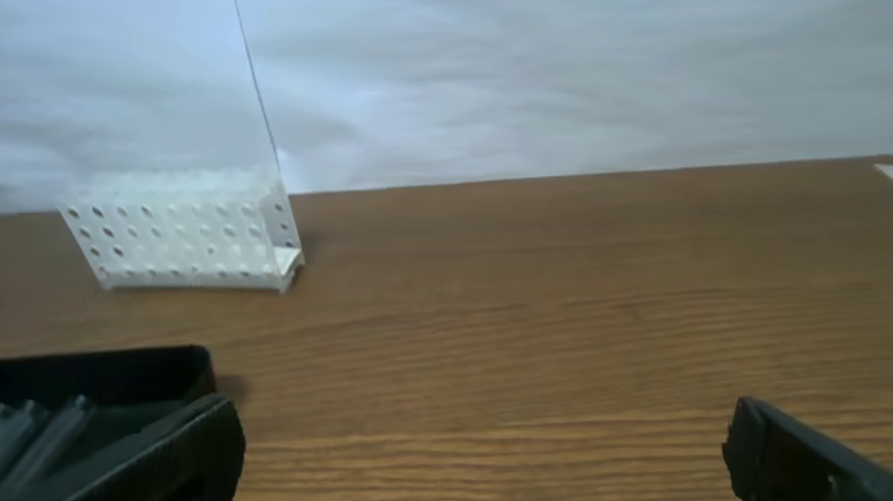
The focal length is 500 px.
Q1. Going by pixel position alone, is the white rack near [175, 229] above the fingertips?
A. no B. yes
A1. B

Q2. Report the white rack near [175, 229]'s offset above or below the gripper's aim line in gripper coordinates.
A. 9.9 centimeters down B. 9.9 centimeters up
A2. A

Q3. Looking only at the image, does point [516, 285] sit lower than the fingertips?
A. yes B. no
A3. B

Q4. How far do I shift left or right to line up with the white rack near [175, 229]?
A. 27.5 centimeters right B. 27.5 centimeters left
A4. B

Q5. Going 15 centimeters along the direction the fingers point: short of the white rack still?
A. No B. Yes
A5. B

